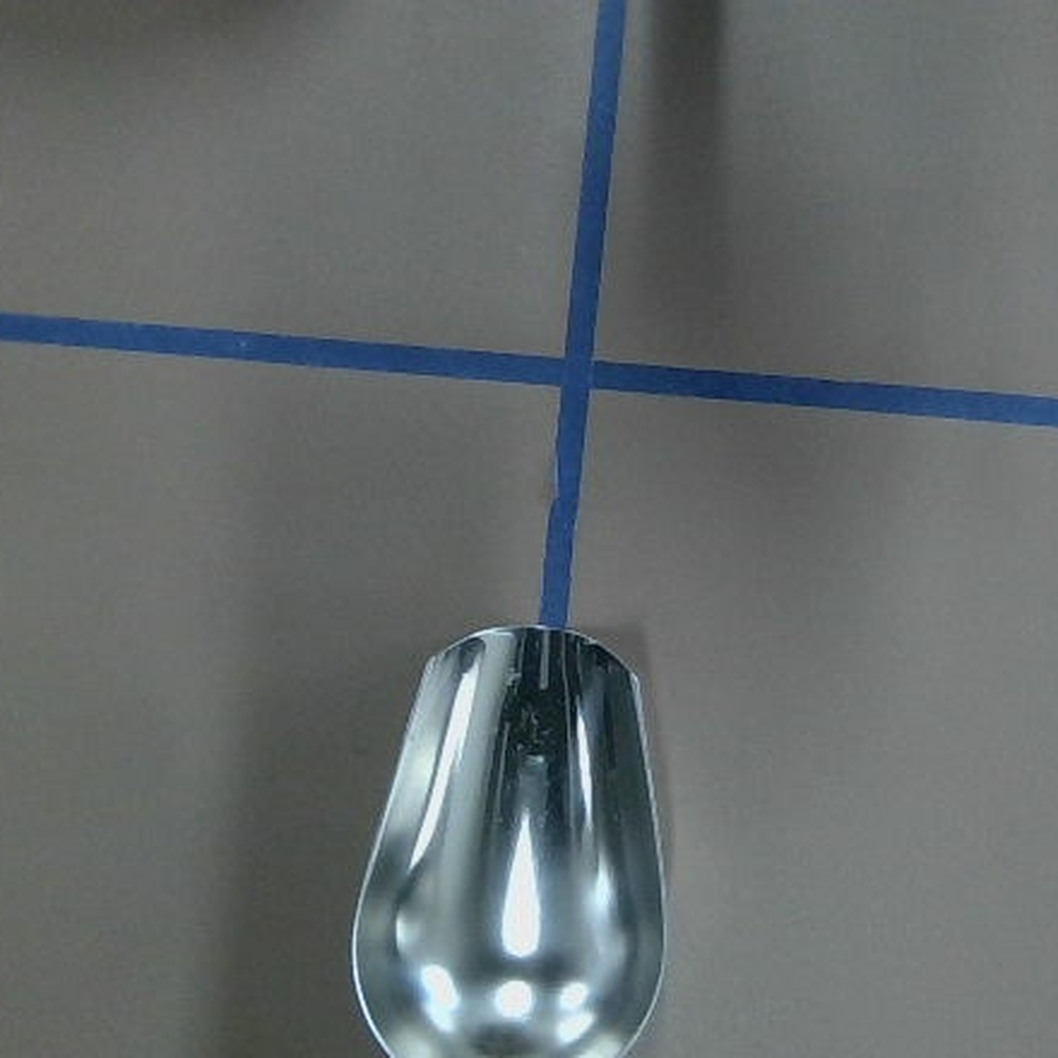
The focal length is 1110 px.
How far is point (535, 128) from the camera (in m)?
0.39
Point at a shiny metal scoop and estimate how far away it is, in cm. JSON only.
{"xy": [508, 943], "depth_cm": 35.4}
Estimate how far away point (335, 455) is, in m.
0.39
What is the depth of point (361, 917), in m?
0.35
